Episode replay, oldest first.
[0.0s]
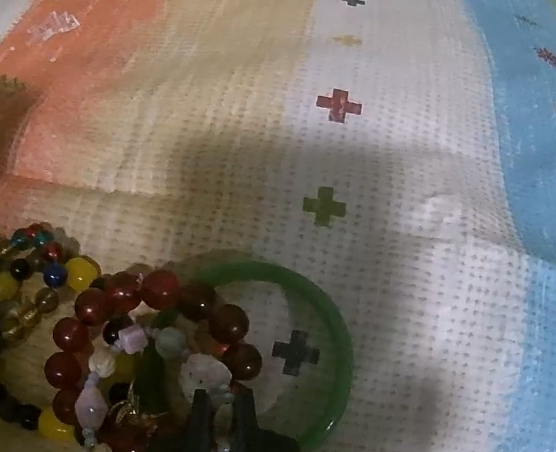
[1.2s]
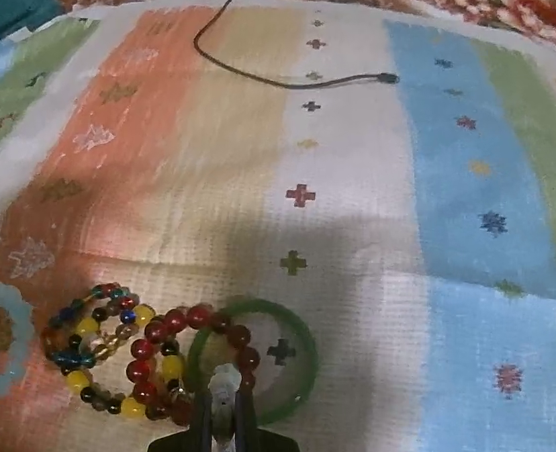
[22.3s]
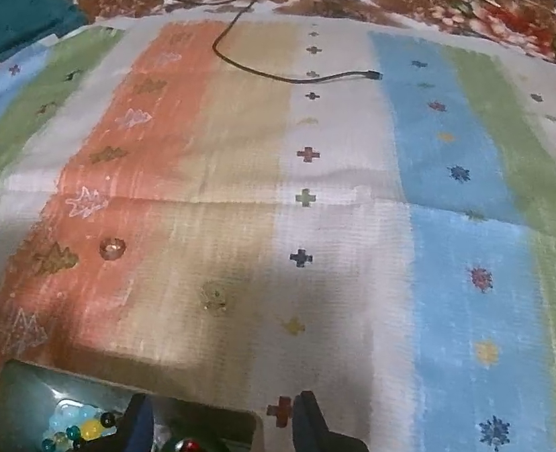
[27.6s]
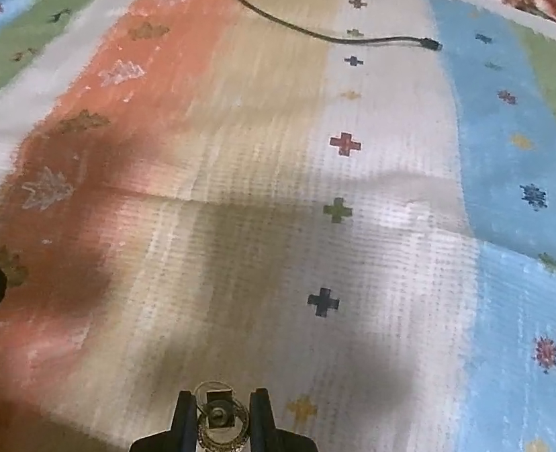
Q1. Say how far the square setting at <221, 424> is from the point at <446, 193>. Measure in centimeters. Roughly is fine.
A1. It's about 21 cm.

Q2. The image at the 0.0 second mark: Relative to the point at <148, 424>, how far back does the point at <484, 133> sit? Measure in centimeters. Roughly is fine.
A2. Approximately 7 cm.

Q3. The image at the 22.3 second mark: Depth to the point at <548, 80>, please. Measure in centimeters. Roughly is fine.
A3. Around 55 cm.

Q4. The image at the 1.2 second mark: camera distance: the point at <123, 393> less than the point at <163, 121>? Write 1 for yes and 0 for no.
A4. 1

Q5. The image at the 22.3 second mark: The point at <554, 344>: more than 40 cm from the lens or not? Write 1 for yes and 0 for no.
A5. 0

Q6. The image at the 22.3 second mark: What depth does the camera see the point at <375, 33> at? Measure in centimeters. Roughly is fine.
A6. 58 cm or so.

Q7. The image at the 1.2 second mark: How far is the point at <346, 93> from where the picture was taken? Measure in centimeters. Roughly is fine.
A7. The depth is 37 cm.

